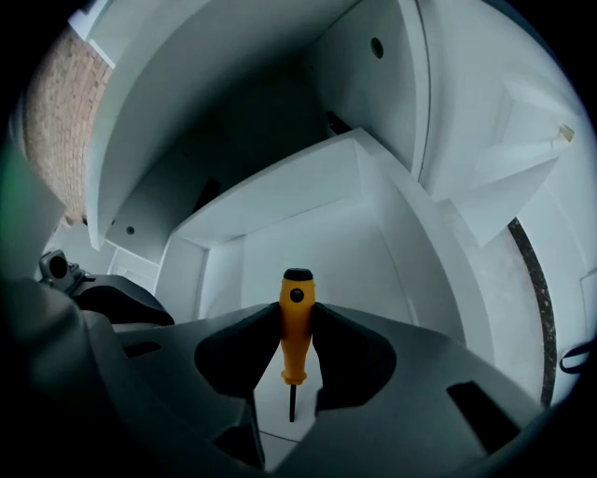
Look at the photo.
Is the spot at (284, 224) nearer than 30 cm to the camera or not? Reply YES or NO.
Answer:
YES
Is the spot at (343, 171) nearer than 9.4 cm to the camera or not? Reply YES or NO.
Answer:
NO
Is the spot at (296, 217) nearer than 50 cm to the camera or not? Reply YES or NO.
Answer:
YES
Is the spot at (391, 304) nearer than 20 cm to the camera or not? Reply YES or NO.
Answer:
YES
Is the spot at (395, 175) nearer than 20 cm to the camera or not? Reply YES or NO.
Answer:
YES
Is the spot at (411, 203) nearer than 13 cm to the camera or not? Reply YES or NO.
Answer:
YES
